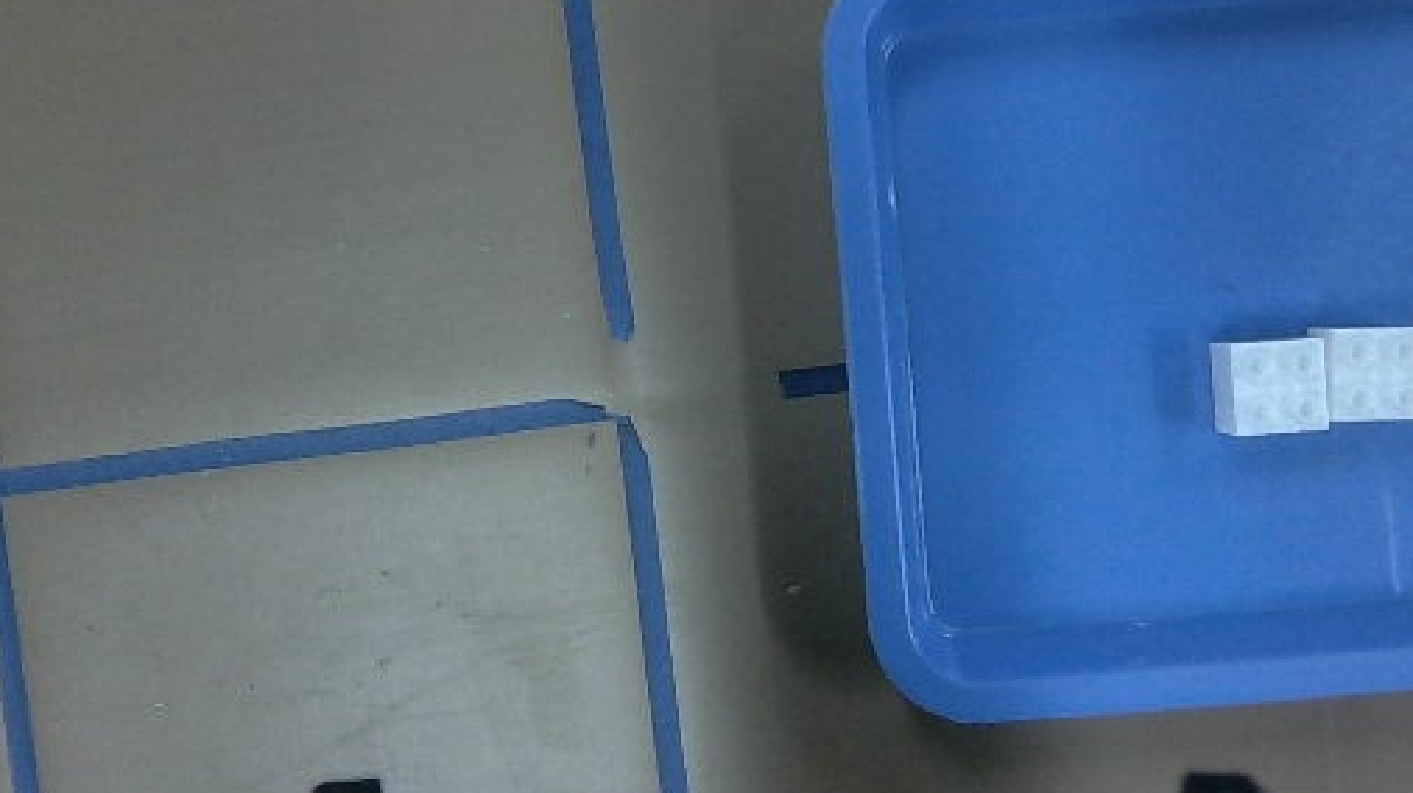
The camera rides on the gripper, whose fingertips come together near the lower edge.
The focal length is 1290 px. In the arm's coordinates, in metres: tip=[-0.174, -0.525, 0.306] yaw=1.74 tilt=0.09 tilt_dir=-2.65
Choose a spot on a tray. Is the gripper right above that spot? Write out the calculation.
Tray: pixel (1123, 146)
Spot straight below the gripper: (749, 466)
Error right in the picture ≈ 0.135 m
Error up in the picture ≈ 0.114 m
Picture right, in the arm's axes = (cos(yaw), sin(yaw)) = (cos(1.74), sin(1.74)) = (-0.168, 0.986)
Picture up, in the arm's axes = (-sin(yaw), cos(yaw)) = (-0.986, -0.168)
Move = error right × picture right + error up × picture up = 0.135 × (-0.168, 0.986) + 0.114 × (-0.986, -0.168) = (-0.135, 0.114) m
Target = tip + move = (-0.174, -0.525) + (-0.135, 0.114) = (-0.309, -0.411) m
Length of the move = √((-0.135)² + 0.114²) = 0.177 m
Lined up (within 0.02 m)? 0.177 ≥ 0.02, so no
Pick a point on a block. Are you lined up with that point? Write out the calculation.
Block: pixel (1269, 378)
Spot straight below the gripper: (749, 466)
Error right in the picture ≈ 0.179 m
Error up in the picture ≈ 0.031 m
Picture right, in the arm's axes = (cos(yaw), sin(yaw)) = (cos(1.74), sin(1.74)) = (-0.168, 0.986)
Picture up, in the arm's axes = (-sin(yaw), cos(yaw)) = (-0.986, -0.168)
Move = error right × picture right + error up × picture up = 0.179 × (-0.168, 0.986) + 0.031 × (-0.986, -0.168) = (-0.061, 0.171) m
Target = tip + move = (-0.174, -0.525) + (-0.061, 0.171) = (-0.235, -0.354) m
Length of the move = √((-0.061)² + 0.171²) = 0.182 m
Lined up (within 0.02 m)? 0.182 ≥ 0.02, so no
